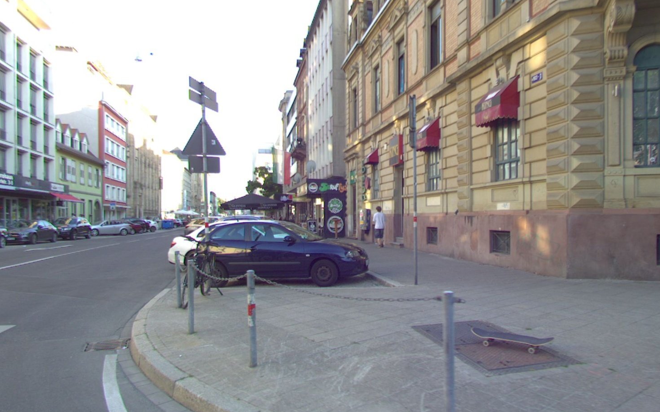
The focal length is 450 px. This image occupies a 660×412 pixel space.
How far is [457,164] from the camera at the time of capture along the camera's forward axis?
12.9m

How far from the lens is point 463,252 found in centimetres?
1243

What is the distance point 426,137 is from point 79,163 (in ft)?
154

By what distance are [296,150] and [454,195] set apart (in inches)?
1199

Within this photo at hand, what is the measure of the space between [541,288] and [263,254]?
17.8ft

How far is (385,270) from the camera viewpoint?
1025cm

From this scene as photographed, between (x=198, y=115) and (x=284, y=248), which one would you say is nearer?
(x=198, y=115)

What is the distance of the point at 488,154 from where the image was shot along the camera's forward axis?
37.2ft

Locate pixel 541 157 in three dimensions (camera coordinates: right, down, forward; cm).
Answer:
(452, -101, 941)

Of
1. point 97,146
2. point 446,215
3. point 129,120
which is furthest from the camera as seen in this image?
point 129,120

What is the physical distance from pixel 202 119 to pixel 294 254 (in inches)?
125

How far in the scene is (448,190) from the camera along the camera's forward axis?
13.6 meters

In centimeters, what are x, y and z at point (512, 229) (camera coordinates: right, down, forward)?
(419, 52, 1009)

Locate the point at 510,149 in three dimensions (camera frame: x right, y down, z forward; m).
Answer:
(4.35, -1.33, 10.62)

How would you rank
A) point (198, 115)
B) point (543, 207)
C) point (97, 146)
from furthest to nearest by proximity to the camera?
point (97, 146), point (543, 207), point (198, 115)

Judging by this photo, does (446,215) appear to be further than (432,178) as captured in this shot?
No

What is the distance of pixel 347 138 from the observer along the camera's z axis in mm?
26425

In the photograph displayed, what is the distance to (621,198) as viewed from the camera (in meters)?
8.04

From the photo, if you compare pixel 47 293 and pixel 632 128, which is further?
pixel 47 293

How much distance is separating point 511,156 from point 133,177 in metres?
72.4

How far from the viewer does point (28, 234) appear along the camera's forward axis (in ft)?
89.6

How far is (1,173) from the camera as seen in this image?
3513 cm

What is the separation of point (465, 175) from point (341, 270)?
506cm
